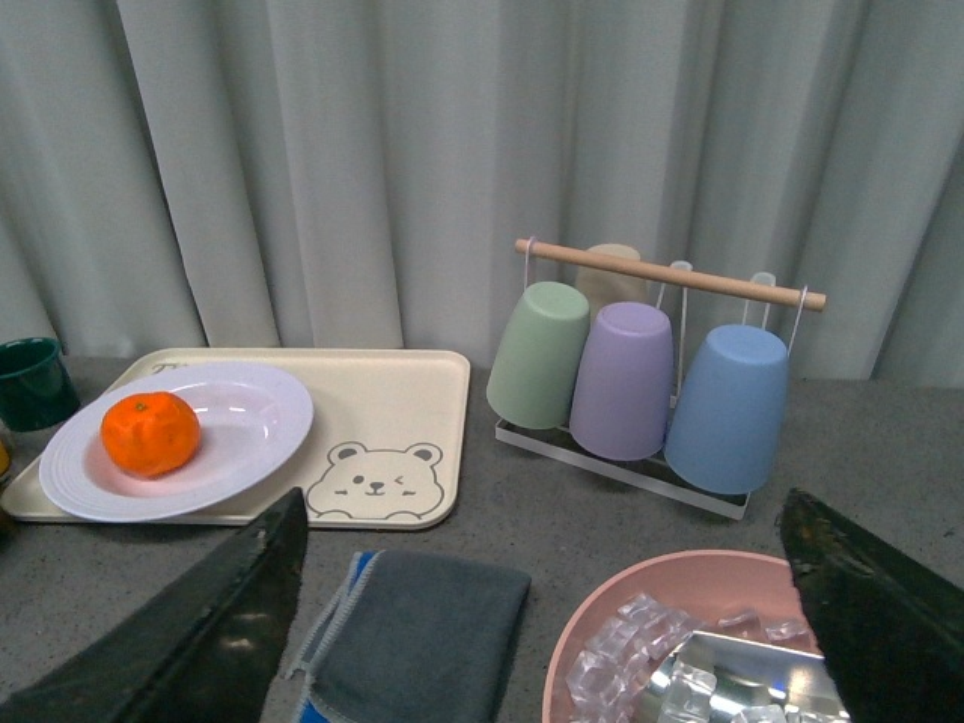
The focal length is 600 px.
shift to point the jaws at the pink ice bowl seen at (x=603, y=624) (m)	right 0.054, down 0.201
fingertip plane to the pink ice bowl (m)	0.127
